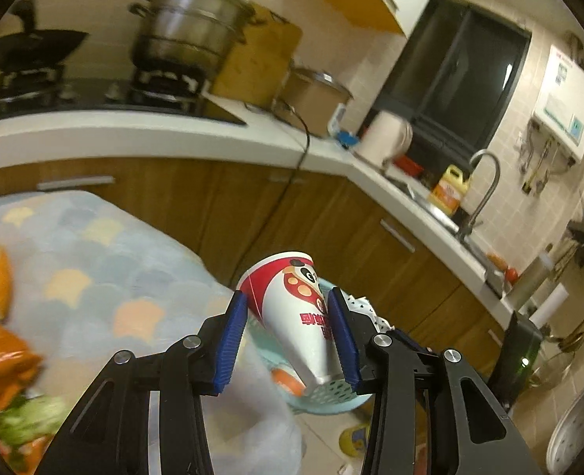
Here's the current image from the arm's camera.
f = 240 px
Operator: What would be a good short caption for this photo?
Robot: Robot gripper holding a packet in a kitchen
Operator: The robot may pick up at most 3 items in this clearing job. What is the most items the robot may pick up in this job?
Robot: The robot may pick up at most 3 items.
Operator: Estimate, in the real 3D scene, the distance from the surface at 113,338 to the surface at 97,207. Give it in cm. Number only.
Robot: 19.4
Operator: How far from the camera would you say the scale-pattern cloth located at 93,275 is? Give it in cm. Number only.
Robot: 19.1
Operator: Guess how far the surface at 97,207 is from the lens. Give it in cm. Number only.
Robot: 25.2
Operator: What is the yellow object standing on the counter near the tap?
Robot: It is a yellow bottle that looks like dish soap.
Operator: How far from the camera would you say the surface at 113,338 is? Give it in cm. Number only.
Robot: 16.2
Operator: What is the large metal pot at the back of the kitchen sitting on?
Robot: The stove
